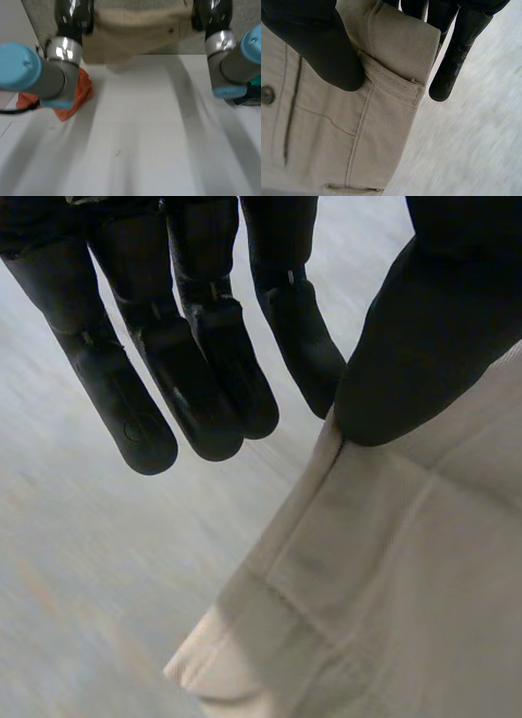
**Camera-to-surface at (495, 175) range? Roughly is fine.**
475 mm

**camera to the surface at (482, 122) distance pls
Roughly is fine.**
526 mm

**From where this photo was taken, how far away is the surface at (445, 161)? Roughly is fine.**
487 mm

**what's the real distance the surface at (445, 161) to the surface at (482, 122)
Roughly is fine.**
179 mm

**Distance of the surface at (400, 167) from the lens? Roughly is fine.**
480 mm

